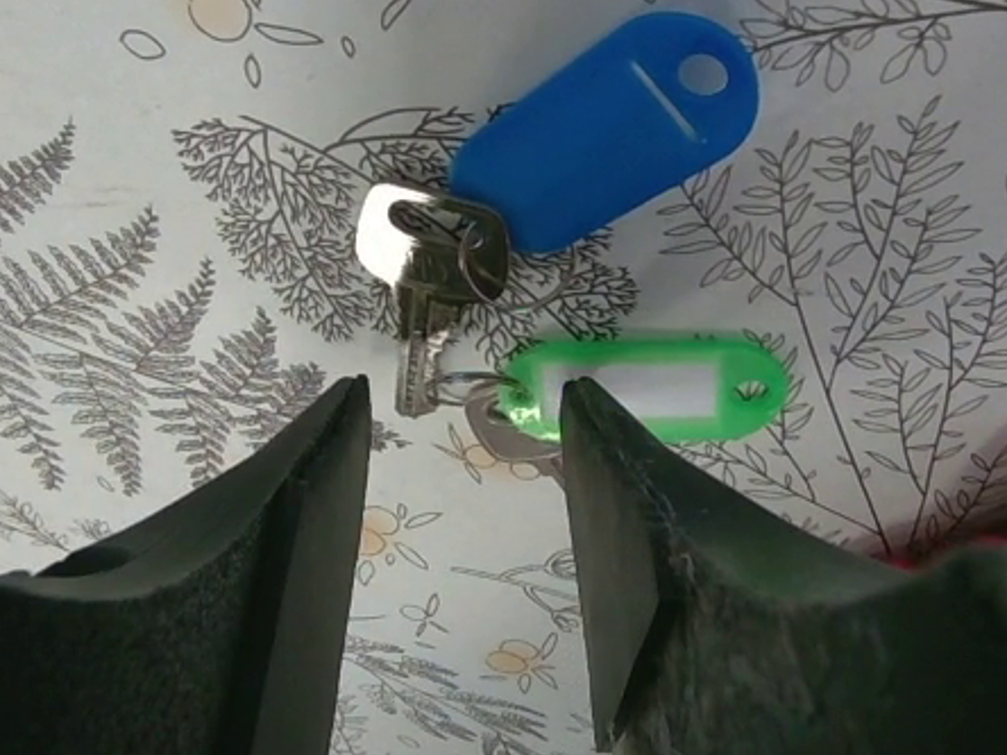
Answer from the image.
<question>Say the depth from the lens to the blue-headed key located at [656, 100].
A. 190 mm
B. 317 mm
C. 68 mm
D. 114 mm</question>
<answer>D.</answer>
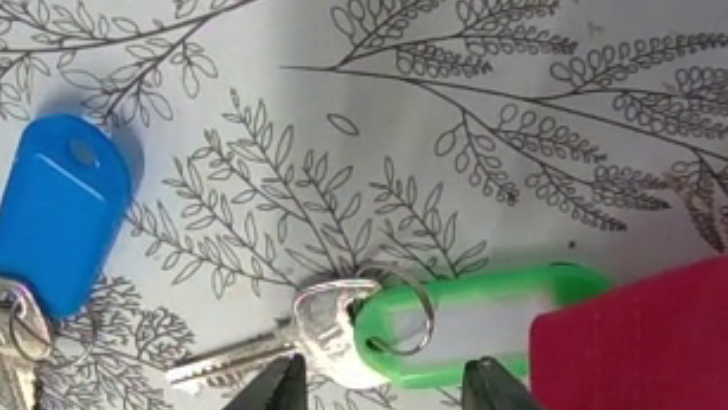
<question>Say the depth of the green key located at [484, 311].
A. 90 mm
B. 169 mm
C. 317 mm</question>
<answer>B.</answer>
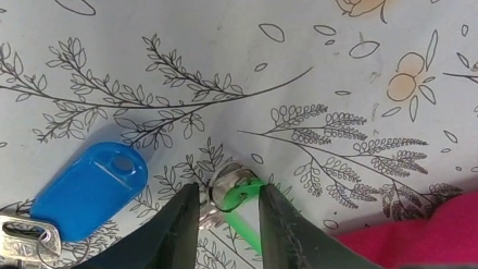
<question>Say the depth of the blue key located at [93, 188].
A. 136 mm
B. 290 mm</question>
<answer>A.</answer>
